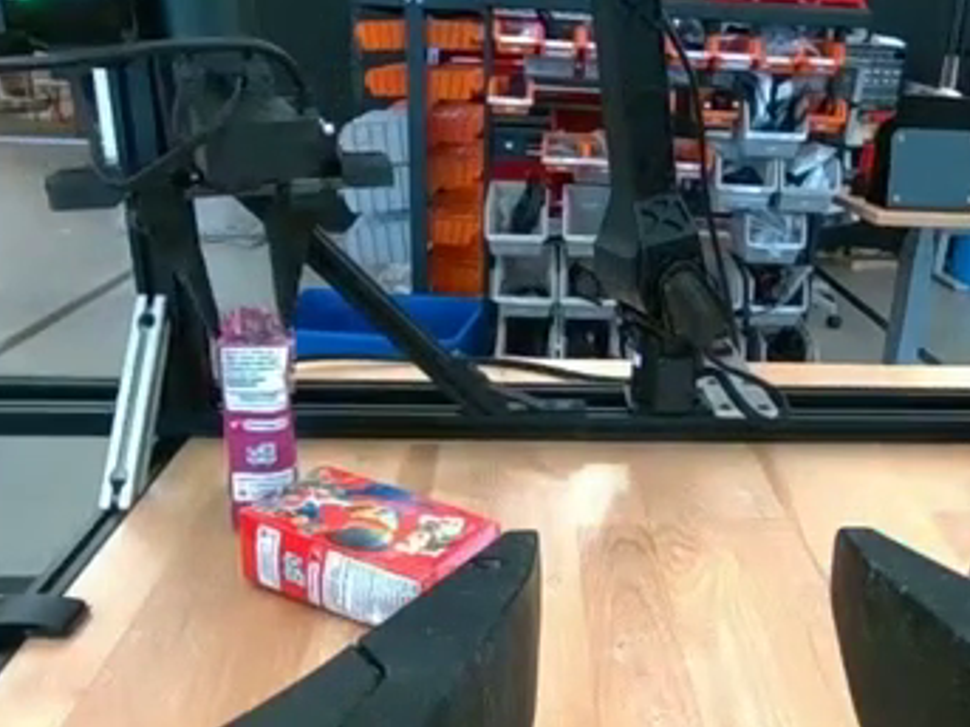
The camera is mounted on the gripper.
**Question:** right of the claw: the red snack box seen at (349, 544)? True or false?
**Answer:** false

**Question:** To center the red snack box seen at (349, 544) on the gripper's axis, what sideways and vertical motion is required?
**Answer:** left by 0.138 m / down by 0.174 m

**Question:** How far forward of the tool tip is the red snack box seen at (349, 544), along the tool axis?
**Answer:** 0.321 m

